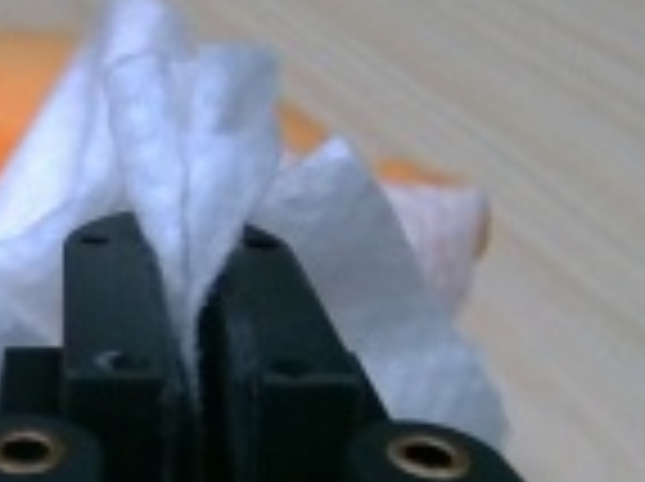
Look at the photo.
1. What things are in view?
In view are a black gripper, soft white tissue-like material, something orange behind it, and a pale wood-grain surface.
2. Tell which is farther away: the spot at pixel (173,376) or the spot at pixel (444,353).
The spot at pixel (444,353).
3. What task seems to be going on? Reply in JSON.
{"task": "gripping a soft white sheet, perhaps pulling out a tissue"}
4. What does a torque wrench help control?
How tightly a bolt is turned
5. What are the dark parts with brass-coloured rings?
They are part of the gripper, with its jaws close together.
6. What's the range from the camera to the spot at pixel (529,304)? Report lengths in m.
Approximately 0.244m.
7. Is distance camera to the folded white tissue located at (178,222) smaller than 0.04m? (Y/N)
N.
